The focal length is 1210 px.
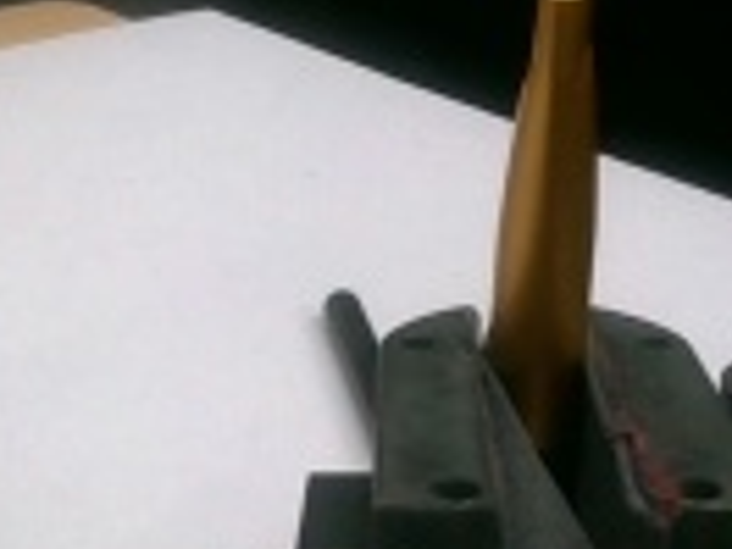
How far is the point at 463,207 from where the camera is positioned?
472 mm

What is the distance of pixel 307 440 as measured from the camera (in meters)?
0.323

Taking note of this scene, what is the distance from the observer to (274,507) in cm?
29.6

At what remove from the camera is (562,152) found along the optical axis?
0.323ft

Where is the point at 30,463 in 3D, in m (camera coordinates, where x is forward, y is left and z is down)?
(0.299, 0.083, 0.047)

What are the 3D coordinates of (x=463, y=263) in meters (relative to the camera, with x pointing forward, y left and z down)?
(0.429, -0.035, -0.003)

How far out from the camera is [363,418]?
1.099ft

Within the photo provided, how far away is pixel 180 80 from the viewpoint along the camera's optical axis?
553 mm

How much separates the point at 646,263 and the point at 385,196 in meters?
0.103

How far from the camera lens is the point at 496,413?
96 millimetres

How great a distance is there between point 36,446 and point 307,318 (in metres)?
0.104

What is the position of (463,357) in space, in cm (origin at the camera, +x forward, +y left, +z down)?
(10.7, -0.9, 0.8)

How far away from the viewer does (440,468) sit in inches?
3.25

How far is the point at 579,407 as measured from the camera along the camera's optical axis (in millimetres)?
103

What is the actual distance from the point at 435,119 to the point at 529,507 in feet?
1.571
